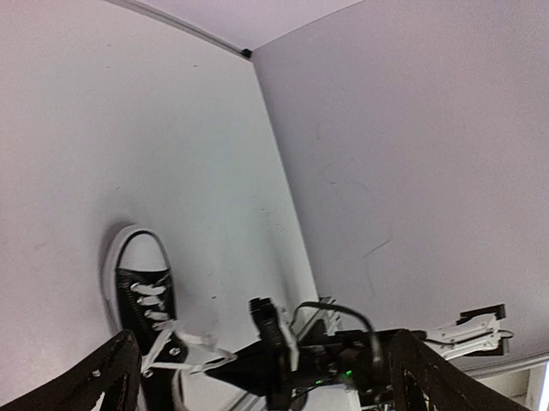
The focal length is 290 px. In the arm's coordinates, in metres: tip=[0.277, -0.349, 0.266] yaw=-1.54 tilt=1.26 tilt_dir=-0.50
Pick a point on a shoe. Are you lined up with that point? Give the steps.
Shoe: at (138, 282)
Going straight down, the gripper lands at: (47, 322)
Gap right in the picture ≈ 0.081 m
Gap up in the picture ≈ 0.064 m
Picture right, in the arm's axes = (cos(yaw), sin(yaw)) = (cos(-1.54), sin(-1.54)) = (0.031, -1.000)
Picture up, in the arm's axes = (-sin(yaw), cos(yaw)) = (1.000, 0.031)
Move = gap right × picture right + gap up × picture up = 0.081 × (0.031, -1.000) + 0.064 × (1.000, 0.031) = (0.067, -0.079) m
New position = tip + move = (0.277, -0.349) + (0.067, -0.079) = (0.344, -0.428) m
Distance to move = √(0.067² + (-0.079)²) = 0.104 m
Lined up (within 0.02 m)? 0.104 ≥ 0.02, so no
